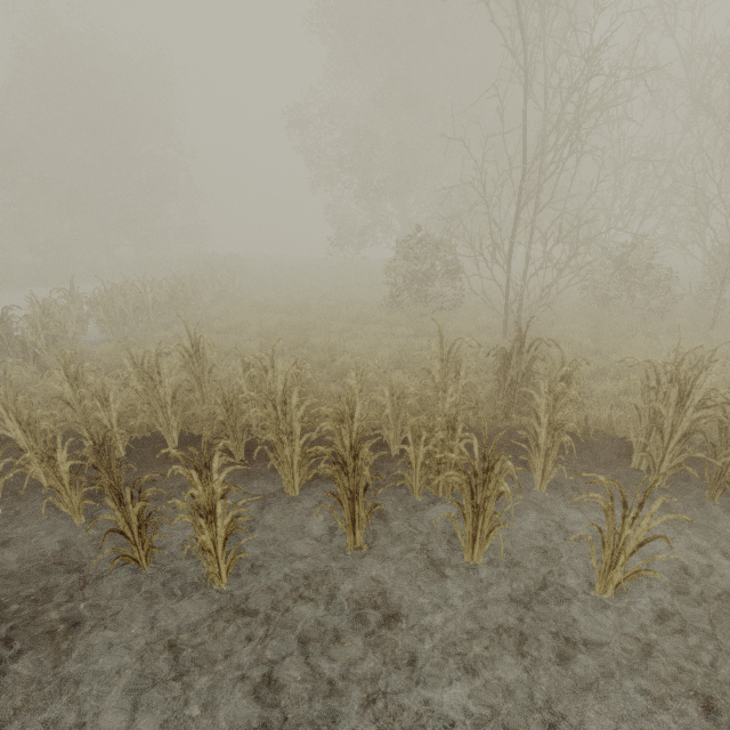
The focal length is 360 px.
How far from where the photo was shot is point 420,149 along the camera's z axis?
21.5 meters

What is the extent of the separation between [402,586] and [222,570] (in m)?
1.89

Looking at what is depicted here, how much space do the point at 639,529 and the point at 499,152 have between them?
2160 centimetres

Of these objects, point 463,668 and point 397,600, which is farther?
point 397,600

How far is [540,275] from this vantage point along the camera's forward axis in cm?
2030

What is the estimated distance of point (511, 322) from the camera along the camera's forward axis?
456 inches

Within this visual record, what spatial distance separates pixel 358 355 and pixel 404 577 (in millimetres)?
5956

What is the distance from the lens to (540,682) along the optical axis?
10.0 feet

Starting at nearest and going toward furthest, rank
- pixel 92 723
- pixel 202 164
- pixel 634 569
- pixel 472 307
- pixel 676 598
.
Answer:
pixel 92 723, pixel 634 569, pixel 676 598, pixel 472 307, pixel 202 164

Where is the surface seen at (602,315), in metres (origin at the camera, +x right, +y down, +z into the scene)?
(7.75, -1.62, 11.89)

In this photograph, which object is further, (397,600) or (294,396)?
(294,396)

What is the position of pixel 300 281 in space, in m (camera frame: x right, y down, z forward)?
(-3.84, -5.00, 21.75)

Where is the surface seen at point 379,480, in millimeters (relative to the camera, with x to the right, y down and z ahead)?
(211, 1711, 5395)

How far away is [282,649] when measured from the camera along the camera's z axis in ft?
10.9

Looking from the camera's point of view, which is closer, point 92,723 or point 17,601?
point 92,723

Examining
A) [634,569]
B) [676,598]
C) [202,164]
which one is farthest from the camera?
[202,164]

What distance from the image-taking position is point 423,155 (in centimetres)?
2119

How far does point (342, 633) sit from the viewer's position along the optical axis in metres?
3.44

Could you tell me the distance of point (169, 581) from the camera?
13.1 feet

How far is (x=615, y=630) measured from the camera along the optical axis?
341 cm

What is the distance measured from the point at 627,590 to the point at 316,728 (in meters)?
3.26

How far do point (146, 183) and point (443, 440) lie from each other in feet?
109
